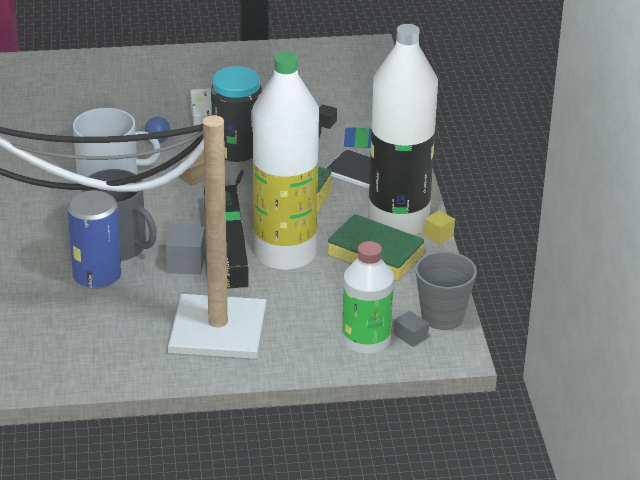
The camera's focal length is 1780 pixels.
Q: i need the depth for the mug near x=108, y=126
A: 2.65 metres
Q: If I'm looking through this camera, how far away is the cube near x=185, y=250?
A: 2.43 metres
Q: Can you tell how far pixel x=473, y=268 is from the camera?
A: 2.34 metres
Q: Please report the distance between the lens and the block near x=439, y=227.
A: 2.50 metres
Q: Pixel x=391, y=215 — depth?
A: 2.51 metres
